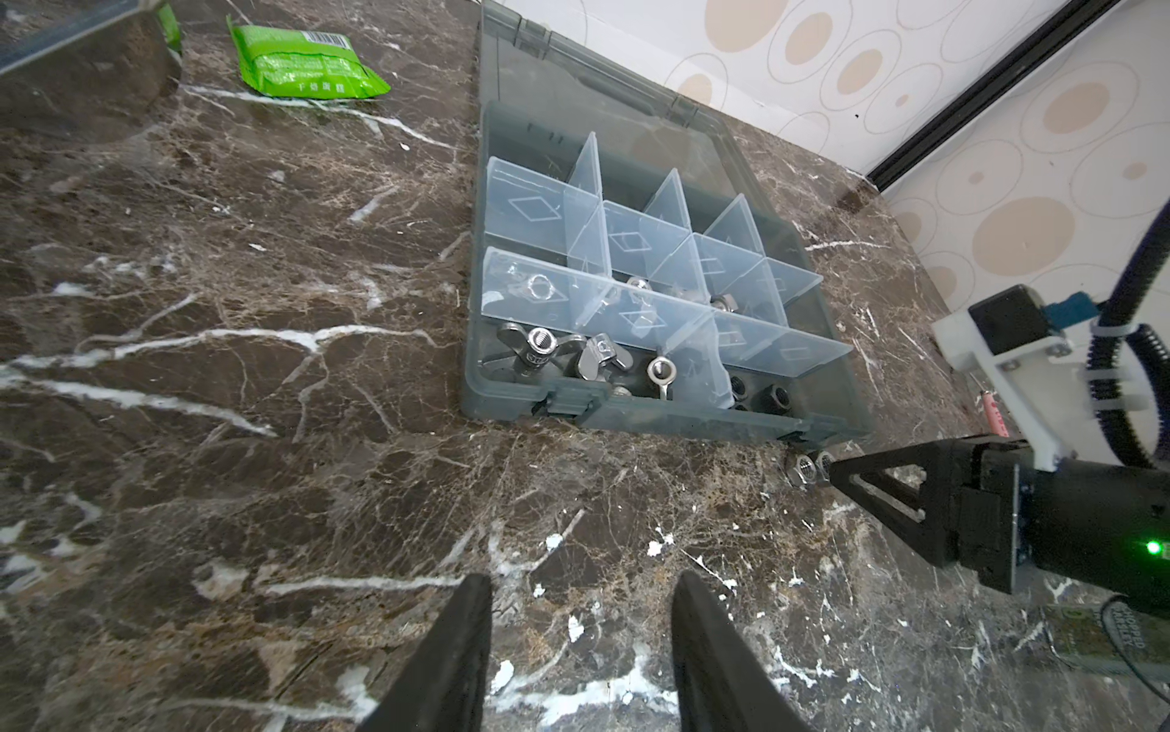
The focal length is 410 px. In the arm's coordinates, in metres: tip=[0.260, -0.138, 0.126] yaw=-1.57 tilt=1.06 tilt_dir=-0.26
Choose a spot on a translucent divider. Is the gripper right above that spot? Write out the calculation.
Translucent divider: at (538, 293)
Spot straight below the gripper: (464, 616)
Error right in the image: about 0.012 m
Error up in the image: about 0.150 m
Image right, in the arm's axes = (cos(yaw), sin(yaw)) = (cos(-1.57), sin(-1.57)) = (0.001, -1.000)
Image up, in the arm's axes = (-sin(yaw), cos(yaw)) = (1.000, 0.001)
Move = error right * image right + error up * image up = 0.012 * (0.001, -1.000) + 0.150 * (1.000, 0.001) = (0.150, -0.012) m
Target = tip + move = (0.260, -0.138) + (0.150, -0.012) = (0.410, -0.150) m
Length of the move = sqrt(0.150^2 + (-0.012)^2) = 0.150 m
Lined up (within 0.02 m)? 0.150 >= 0.02, so no
